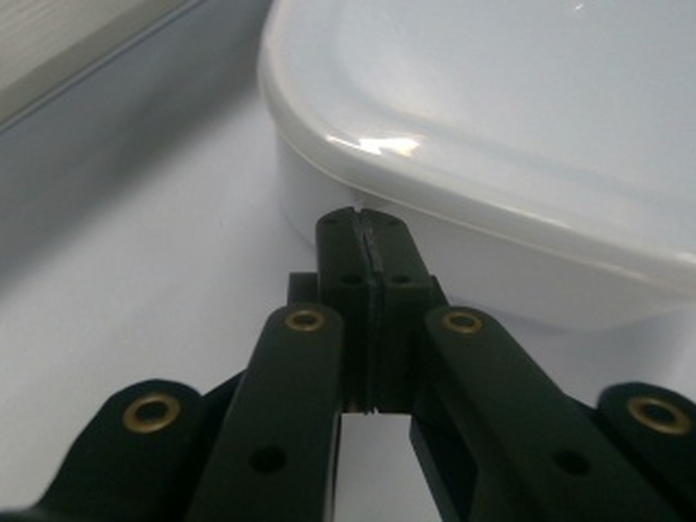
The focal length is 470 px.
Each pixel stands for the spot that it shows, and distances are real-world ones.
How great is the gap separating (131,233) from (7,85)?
58mm

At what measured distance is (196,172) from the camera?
0.146 m

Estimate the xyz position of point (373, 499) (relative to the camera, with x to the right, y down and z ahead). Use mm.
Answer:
(6, 61, 121)

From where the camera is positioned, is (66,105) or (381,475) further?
(66,105)

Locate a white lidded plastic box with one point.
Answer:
(536, 140)

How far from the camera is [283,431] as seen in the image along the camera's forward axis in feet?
0.185

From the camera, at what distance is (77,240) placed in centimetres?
13.2

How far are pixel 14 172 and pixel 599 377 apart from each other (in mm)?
185

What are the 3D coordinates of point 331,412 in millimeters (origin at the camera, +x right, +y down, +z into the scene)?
(-2, 19, 60)

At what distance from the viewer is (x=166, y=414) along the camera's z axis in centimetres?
6.1

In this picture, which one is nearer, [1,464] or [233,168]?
[1,464]

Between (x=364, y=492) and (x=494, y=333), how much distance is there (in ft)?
0.225

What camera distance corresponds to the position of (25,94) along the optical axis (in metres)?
0.138

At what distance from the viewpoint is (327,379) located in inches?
2.57

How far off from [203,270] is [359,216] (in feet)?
0.159

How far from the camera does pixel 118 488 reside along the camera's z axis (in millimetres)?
50

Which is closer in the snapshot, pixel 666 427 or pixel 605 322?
pixel 666 427

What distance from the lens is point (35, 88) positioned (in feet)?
0.457
